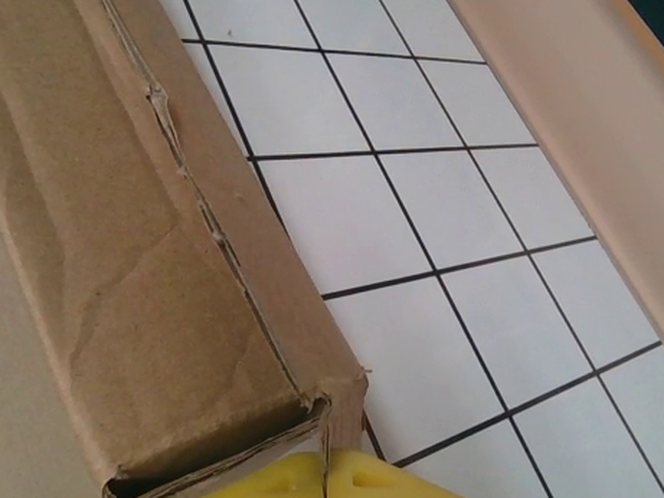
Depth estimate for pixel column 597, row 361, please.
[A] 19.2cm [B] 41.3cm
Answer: B
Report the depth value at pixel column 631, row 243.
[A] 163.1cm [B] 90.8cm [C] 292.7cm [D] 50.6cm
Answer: D
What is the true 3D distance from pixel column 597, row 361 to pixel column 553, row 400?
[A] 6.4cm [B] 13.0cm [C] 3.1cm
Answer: A
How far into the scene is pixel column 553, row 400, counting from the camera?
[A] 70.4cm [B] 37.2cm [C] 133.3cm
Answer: B
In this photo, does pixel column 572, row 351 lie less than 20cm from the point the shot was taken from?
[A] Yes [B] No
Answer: B
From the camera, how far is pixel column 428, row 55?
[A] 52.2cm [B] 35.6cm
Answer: A
